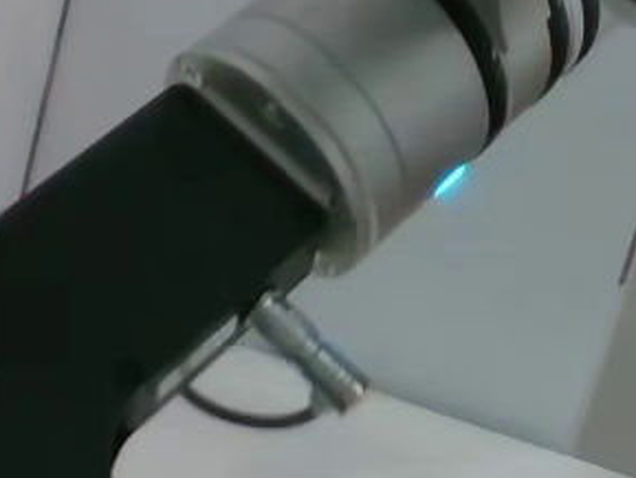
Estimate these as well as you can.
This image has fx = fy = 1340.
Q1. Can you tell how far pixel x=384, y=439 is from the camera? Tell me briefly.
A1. Looks like 74.7 cm.

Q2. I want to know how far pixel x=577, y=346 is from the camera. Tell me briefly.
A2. About 81.6 cm from the camera.

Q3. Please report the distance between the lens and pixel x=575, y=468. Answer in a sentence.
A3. I'd estimate 79.6 cm.

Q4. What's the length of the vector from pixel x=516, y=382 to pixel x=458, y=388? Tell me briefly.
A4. Close to 3.7 cm.

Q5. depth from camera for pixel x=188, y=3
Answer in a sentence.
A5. I'd say 86.9 cm.

